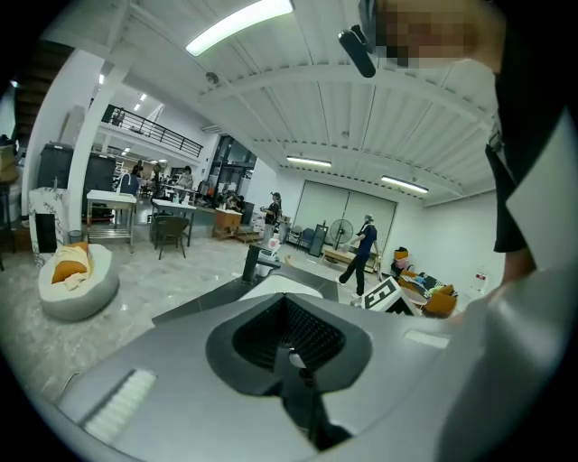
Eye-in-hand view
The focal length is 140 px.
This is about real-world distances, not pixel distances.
The segment joining pixel column 178, row 189 and pixel column 284, row 149 has a length of 3.2 m.
Measured from the camera, pixel column 284, row 149 is 3.4 m away.
Pixel column 240, row 106 appears at a camera distance of 2.0 m.
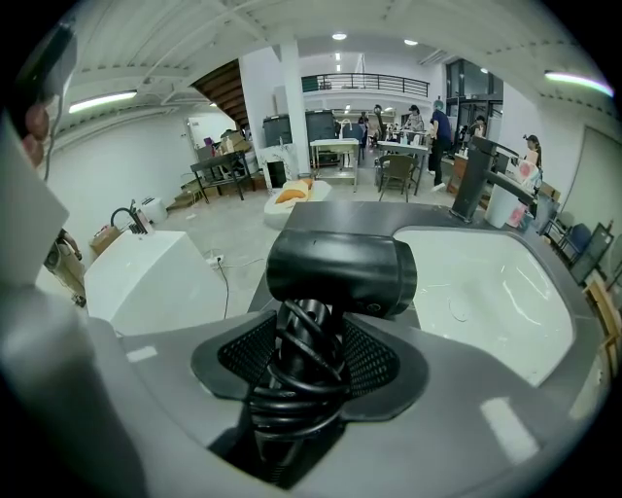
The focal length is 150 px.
The segment joining pixel column 248, row 172 and pixel column 263, row 154 has a length of 0.9 m.
Measured from the camera, pixel column 209, row 316 is 0.9 m away.
Pixel column 263, row 154 appears at a camera distance of 2.1 m.
